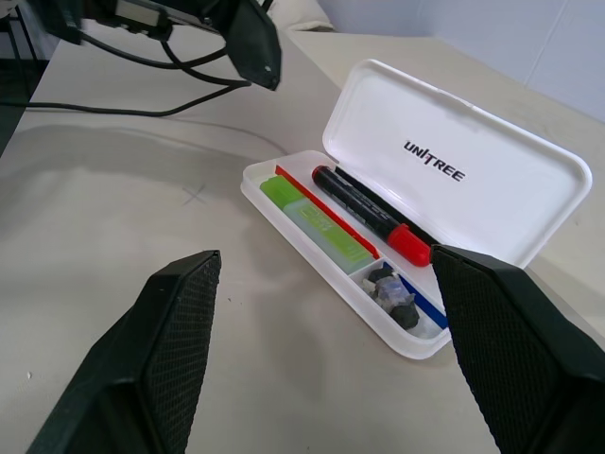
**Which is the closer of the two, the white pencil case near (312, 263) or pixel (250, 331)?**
pixel (250, 331)

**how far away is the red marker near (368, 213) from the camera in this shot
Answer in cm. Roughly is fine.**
29 cm.

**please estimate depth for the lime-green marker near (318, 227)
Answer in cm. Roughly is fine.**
Around 27 cm.

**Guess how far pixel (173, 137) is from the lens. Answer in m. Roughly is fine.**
Approximately 0.36 m.

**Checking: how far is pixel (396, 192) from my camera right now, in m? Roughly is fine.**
Its depth is about 0.30 m.

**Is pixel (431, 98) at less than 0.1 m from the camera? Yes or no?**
no

